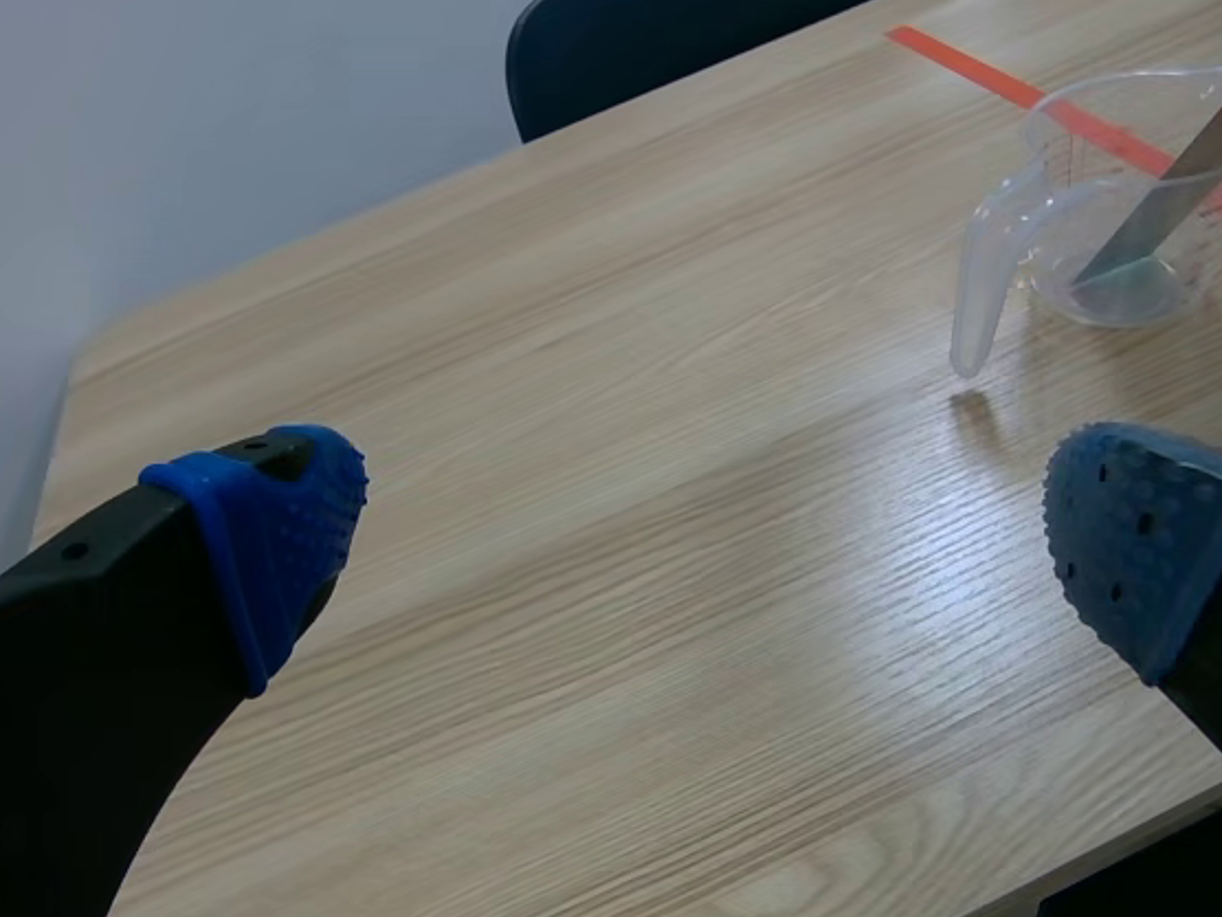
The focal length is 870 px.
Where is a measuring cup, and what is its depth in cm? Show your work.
Position in the image: (1106, 137)
Opposite edges: (1060, 90), (1130, 327)
Span in the image = sqrt((1130 - 1060)^2 + (327 - 90)^2) = 247 px
Real span: about 11.3 cm
Distance from the camera = focal length * real span / span in the image = 870 * 11.3 / 247 = 39.8 cm
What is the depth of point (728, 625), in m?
0.352
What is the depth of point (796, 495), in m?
0.387
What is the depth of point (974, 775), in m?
0.290
